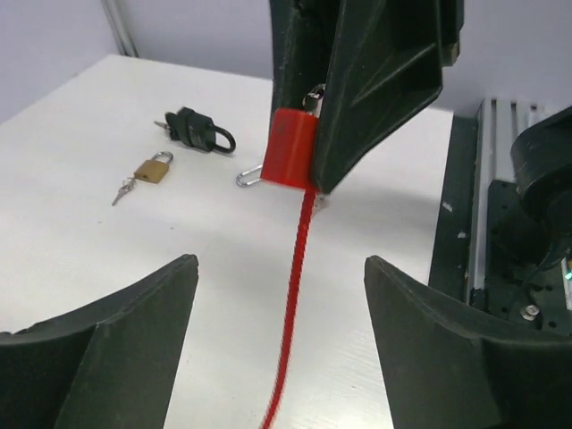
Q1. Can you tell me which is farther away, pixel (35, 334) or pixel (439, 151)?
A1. pixel (439, 151)

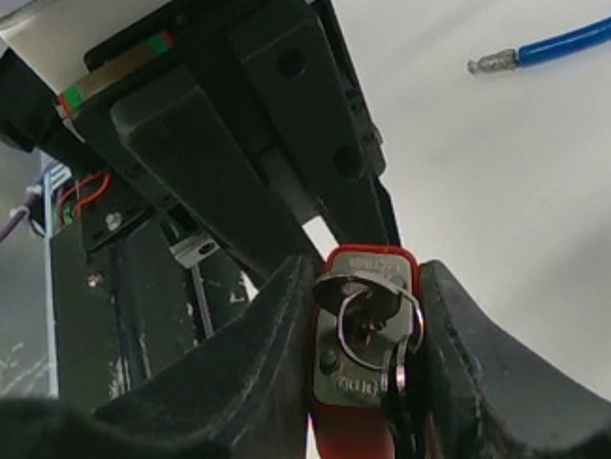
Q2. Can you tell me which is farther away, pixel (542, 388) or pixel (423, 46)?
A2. pixel (423, 46)

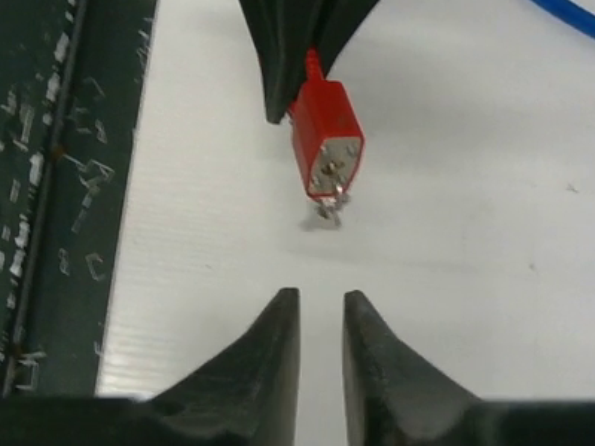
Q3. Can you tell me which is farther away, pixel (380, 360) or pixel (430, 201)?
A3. pixel (430, 201)

